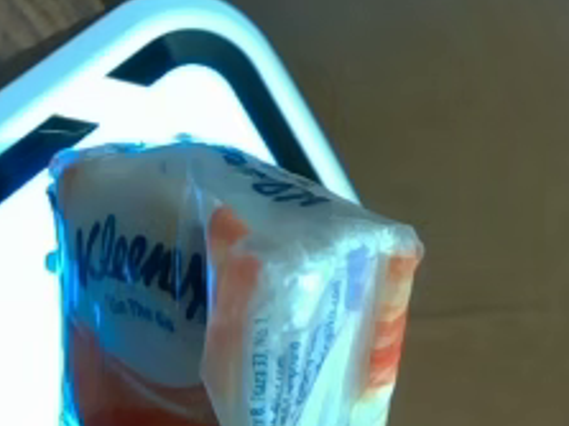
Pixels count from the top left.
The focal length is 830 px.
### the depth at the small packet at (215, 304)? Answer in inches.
Roughly 3.5 inches from the viewpoint.

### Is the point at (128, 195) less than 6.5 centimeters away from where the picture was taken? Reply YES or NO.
NO

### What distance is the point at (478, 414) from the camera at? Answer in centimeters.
Its depth is about 28.9 centimeters.

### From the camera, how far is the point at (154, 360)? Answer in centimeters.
I'd estimate 9.5 centimeters.

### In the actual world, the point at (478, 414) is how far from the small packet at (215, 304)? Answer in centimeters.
22.2 centimeters

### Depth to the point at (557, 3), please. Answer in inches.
Around 7.4 inches.

